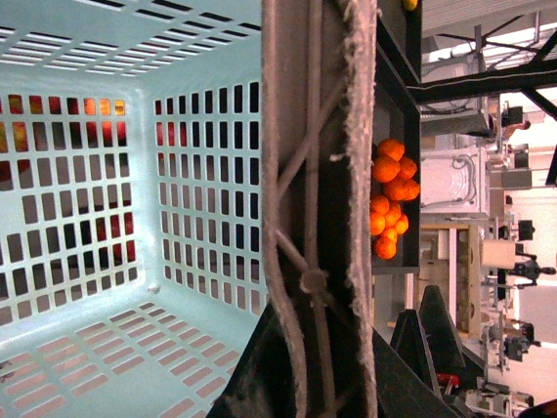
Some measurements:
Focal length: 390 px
Query: Between the point at (x=64, y=62) and the point at (x=204, y=185), which is further from where the shot was taken?
Result: the point at (x=204, y=185)
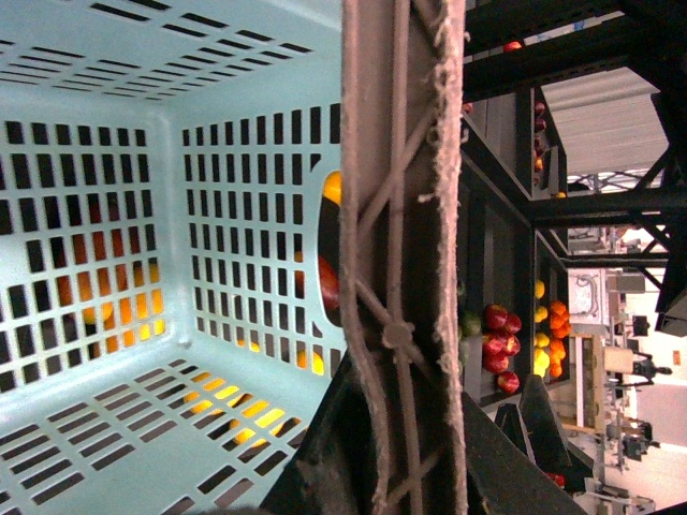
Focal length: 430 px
Query: Between the point at (x=311, y=460) and the point at (x=231, y=302), which is further from where the shot was taken?
Result: the point at (x=231, y=302)
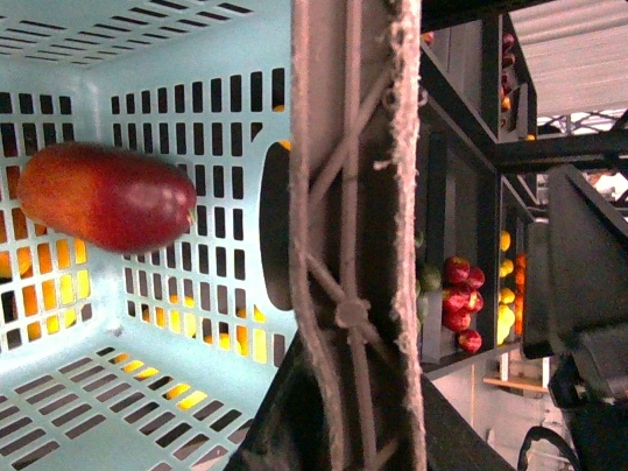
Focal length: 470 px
Query: Between the point at (x=283, y=406) and the point at (x=625, y=458), which is further from where the shot was taken?
Result: the point at (x=625, y=458)
